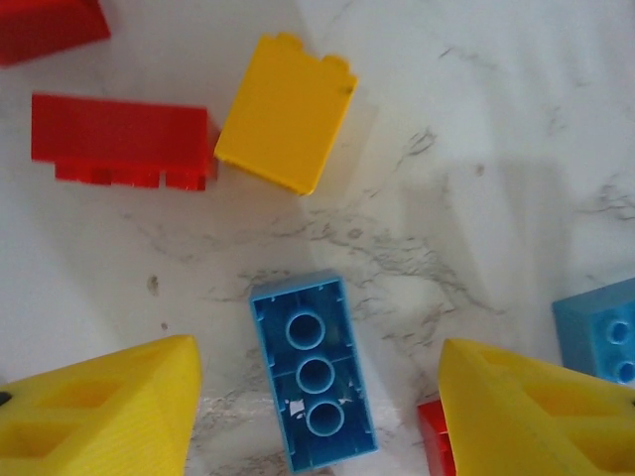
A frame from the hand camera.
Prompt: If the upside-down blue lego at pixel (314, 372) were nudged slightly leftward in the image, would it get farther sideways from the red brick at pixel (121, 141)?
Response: No

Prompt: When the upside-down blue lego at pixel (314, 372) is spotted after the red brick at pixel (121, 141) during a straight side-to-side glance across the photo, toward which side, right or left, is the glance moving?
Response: Right

